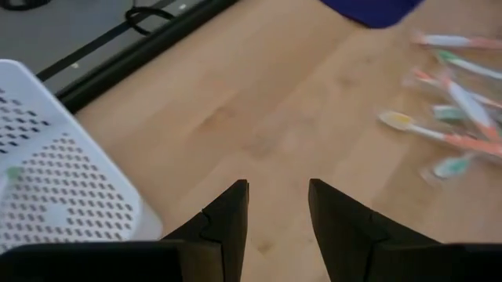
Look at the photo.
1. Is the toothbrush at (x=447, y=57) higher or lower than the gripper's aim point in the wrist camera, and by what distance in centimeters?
Shift 4.9cm up to line up.
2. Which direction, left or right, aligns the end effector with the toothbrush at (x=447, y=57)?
Pretty sure it's right.
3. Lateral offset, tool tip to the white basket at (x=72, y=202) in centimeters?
18.1cm to the left, approximately.
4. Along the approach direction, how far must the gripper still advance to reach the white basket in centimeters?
10.8cm ahead.
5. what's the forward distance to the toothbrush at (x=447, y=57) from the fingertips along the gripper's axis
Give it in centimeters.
25.1cm or so.
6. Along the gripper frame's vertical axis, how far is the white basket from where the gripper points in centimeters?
Looks like 7.9cm down.
